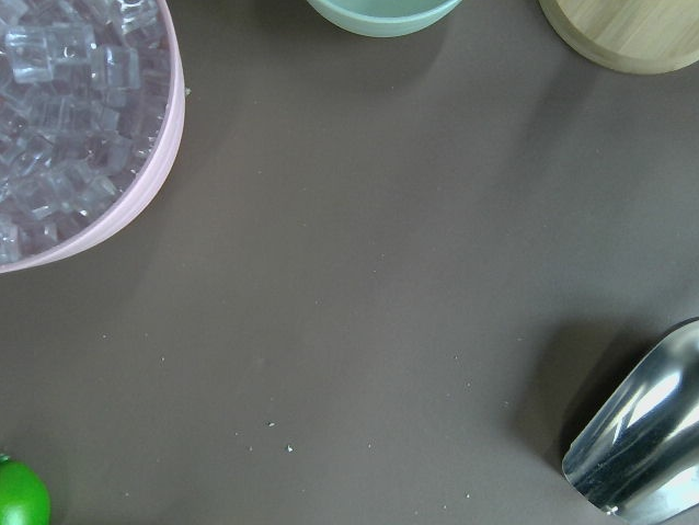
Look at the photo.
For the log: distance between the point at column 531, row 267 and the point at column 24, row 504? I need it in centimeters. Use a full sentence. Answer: The real-world distance between the point at column 531, row 267 and the point at column 24, row 504 is approximately 34.8 cm.
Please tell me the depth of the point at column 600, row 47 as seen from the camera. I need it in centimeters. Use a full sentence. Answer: From where the picture was taken, the point at column 600, row 47 is about 34.5 cm away.
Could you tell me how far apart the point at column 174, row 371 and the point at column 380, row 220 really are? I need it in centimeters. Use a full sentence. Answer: The segment joining the point at column 174, row 371 and the point at column 380, row 220 has a length of 16.9 cm.
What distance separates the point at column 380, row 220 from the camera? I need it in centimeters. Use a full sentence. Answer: The point at column 380, row 220 lies at roughly 34.4 cm from the camera.
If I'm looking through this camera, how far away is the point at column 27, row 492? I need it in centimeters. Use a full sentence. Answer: The camera sees the point at column 27, row 492 at a depth of 30.2 cm.
